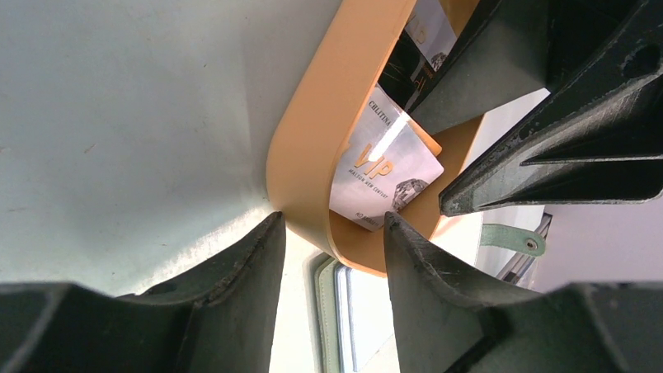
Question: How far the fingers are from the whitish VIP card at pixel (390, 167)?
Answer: ~1.6 inches.

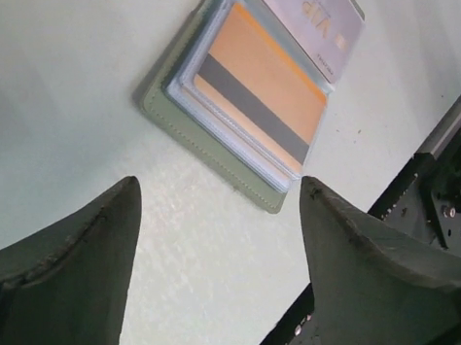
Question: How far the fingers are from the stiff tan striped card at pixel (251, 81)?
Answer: ~3.4 inches.

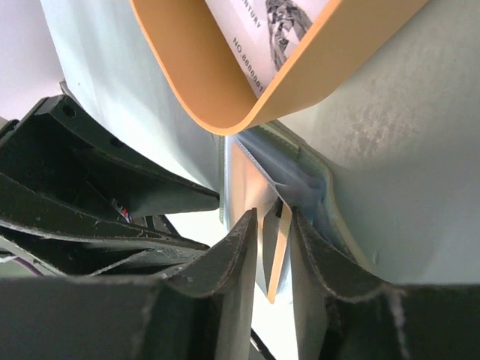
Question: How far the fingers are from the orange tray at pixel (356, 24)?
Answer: ~3.8 inches.

